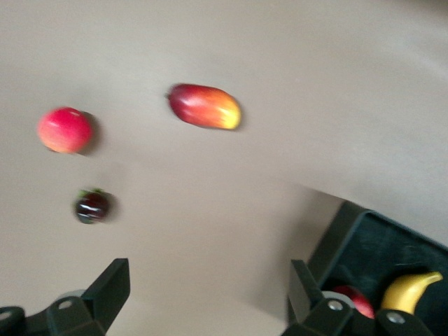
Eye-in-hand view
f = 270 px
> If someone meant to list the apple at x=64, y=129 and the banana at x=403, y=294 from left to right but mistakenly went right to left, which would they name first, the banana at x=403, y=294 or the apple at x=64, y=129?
the banana
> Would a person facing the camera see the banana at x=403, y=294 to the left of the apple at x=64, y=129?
yes
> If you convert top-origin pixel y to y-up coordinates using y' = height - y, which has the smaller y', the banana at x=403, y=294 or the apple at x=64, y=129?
the banana
